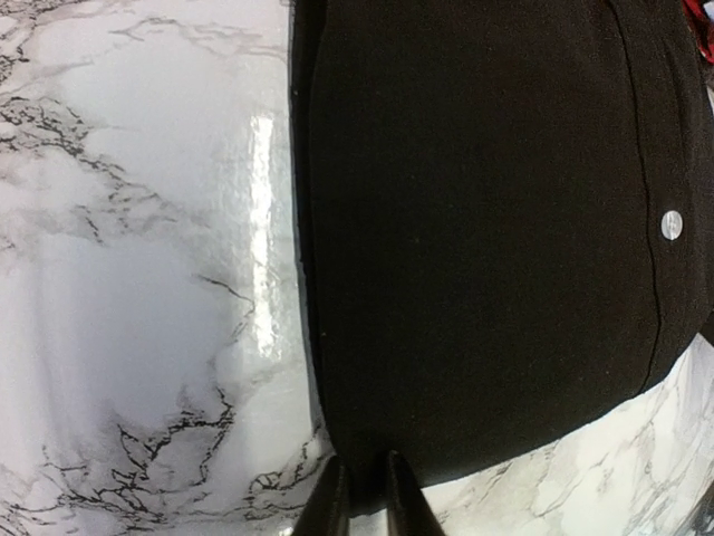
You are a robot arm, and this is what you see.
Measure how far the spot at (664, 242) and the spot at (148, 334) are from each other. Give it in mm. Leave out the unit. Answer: 225
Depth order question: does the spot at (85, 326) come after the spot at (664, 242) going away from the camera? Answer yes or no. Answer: no
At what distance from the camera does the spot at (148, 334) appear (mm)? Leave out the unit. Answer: 79
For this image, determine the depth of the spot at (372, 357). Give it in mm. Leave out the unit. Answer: 97
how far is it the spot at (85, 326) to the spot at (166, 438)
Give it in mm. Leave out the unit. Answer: 34
